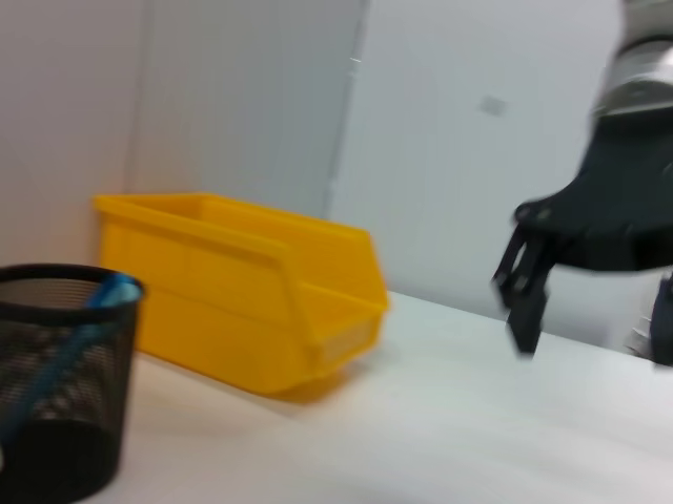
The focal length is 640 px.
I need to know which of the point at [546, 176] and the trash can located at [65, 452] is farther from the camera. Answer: the point at [546, 176]
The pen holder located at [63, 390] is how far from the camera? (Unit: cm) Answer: 30.6cm
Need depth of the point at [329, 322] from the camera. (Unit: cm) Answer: 56.5cm
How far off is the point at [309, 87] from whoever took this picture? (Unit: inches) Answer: 30.3in
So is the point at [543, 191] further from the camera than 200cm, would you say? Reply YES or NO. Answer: NO
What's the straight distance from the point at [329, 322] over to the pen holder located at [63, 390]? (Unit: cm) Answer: 28.8cm
